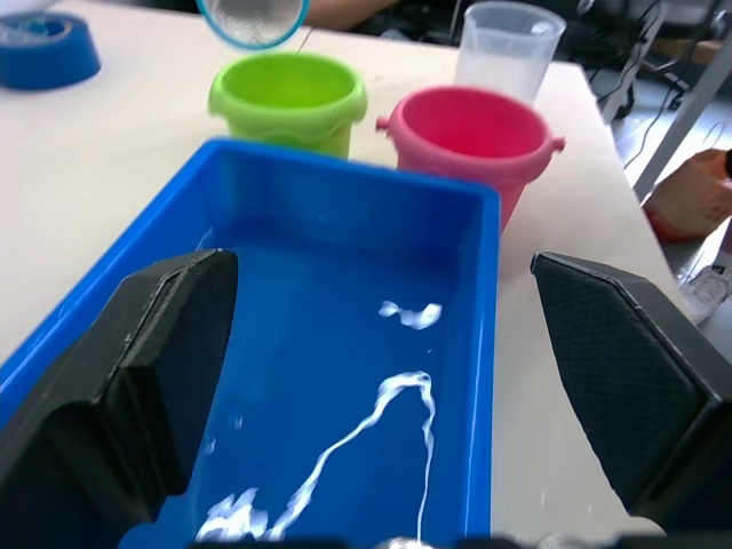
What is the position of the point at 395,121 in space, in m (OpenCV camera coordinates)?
(0.021, -0.109, 0.323)

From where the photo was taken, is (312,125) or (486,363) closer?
(486,363)

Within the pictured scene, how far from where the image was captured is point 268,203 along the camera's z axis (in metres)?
0.324

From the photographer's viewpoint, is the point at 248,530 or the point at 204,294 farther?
the point at 248,530

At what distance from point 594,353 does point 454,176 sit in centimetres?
23.7

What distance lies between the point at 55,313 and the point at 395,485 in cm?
17.9

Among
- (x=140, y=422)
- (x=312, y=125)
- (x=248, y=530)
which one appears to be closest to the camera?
(x=140, y=422)

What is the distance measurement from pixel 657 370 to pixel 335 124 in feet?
1.003

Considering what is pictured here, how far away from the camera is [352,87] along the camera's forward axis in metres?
0.365

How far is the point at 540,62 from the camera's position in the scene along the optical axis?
43.5 cm

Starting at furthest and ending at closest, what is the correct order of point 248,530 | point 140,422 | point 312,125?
point 312,125, point 248,530, point 140,422

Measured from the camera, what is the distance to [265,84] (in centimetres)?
38.5

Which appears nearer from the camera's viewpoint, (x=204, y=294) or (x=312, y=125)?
(x=204, y=294)

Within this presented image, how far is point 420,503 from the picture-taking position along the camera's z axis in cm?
21.4

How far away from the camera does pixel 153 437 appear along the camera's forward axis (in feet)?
0.210

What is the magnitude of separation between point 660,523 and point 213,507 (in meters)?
0.195

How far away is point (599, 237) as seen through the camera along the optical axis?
39.5cm

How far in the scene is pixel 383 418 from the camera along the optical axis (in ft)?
0.799

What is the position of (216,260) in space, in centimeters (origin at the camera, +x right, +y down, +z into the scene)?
(-2.8, -0.3, 8.4)

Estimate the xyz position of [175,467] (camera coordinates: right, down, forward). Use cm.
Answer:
(-2.9, 2.9, 6.8)

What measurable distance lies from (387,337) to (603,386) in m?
0.207

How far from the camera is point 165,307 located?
0.066 metres
